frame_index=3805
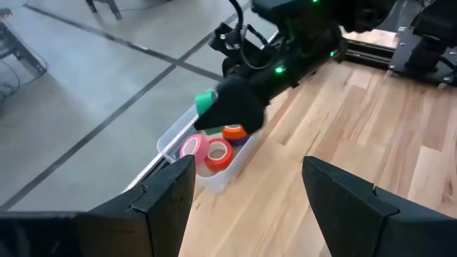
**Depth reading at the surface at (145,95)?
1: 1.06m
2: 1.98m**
2

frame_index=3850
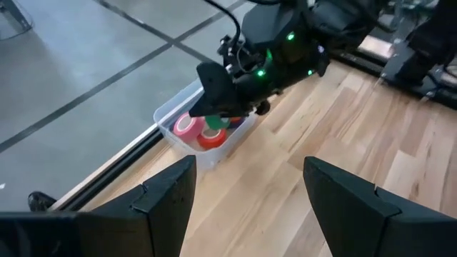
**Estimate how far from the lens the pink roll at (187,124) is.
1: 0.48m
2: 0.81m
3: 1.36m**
1

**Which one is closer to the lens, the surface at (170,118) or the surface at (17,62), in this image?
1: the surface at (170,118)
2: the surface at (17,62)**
1

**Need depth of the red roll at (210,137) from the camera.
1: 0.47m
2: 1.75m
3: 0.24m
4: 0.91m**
1

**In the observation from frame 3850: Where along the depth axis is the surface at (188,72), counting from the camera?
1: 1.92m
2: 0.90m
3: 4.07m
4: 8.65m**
1

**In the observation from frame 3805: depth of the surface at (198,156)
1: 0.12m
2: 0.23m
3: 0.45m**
3

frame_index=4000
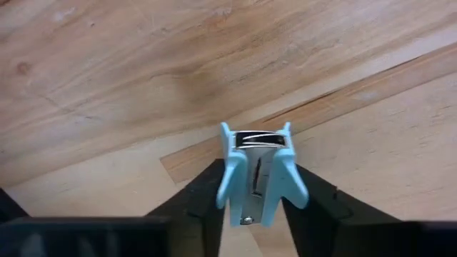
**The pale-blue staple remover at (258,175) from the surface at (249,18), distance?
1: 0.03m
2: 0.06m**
2

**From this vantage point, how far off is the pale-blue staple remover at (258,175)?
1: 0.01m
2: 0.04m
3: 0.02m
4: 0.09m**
4

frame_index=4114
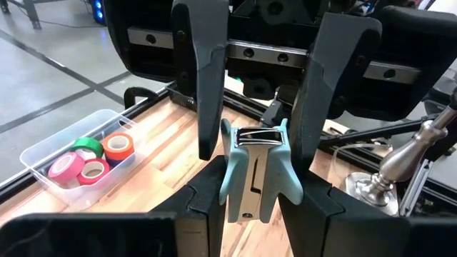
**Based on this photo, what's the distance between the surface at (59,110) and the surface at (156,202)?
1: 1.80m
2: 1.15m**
1

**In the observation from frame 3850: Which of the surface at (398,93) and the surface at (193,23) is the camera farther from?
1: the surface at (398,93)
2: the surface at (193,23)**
2

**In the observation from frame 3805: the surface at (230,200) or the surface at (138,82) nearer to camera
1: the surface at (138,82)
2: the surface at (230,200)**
2

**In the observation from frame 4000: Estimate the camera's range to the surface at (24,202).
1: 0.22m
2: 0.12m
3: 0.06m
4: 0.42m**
2

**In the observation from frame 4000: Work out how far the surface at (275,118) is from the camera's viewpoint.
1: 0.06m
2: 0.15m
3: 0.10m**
3

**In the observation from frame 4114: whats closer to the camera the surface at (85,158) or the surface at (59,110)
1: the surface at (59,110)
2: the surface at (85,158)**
2

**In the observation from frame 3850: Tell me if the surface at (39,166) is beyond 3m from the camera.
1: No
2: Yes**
1

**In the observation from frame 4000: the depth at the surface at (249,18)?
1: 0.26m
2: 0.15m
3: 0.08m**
3

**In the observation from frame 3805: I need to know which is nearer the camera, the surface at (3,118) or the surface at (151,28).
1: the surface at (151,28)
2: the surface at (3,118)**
2

